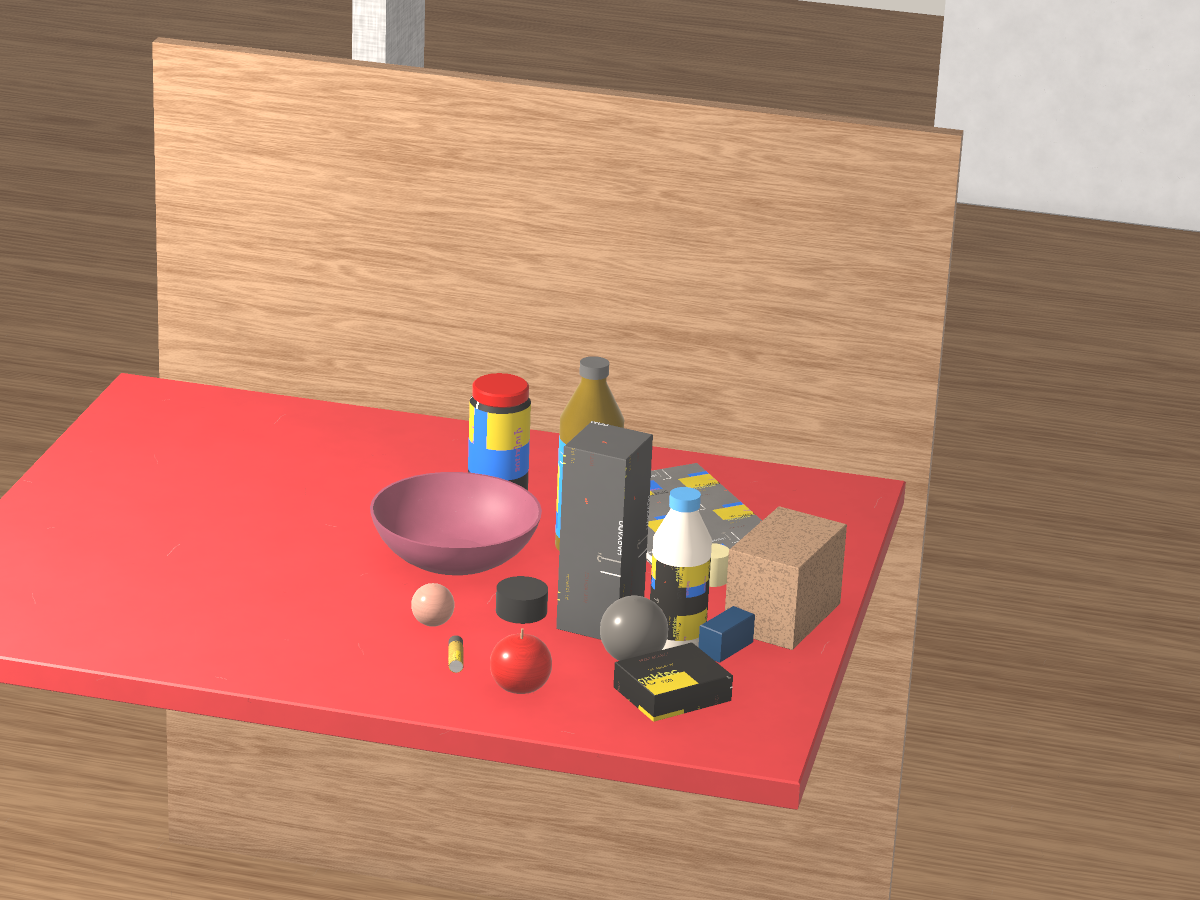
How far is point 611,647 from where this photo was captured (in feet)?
9.92

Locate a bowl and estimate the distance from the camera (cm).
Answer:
(455, 521), 328.5 cm

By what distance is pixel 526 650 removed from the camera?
2.96 meters

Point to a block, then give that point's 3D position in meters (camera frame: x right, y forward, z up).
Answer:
[727,633], at (0.124, 3.051, -0.179)

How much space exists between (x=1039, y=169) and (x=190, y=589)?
3457mm

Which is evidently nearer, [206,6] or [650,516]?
[650,516]

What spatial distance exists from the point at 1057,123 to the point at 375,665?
3.50m

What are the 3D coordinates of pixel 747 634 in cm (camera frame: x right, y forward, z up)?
(14.6, 308.3, -18.2)

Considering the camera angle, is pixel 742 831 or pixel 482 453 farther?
pixel 742 831

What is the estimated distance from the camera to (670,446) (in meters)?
3.67

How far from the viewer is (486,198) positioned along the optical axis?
359.5 cm

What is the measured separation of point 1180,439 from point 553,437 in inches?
83.16

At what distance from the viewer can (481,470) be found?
3.29m

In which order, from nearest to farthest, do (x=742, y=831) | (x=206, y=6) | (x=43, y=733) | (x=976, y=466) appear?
(x=742, y=831)
(x=43, y=733)
(x=976, y=466)
(x=206, y=6)

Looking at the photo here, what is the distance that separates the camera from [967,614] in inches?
186.58

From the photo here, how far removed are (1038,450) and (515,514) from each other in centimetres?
218.5

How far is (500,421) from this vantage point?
3265mm

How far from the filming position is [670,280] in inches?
141.06

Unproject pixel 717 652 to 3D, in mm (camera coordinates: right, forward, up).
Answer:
(115, 3054, -198)
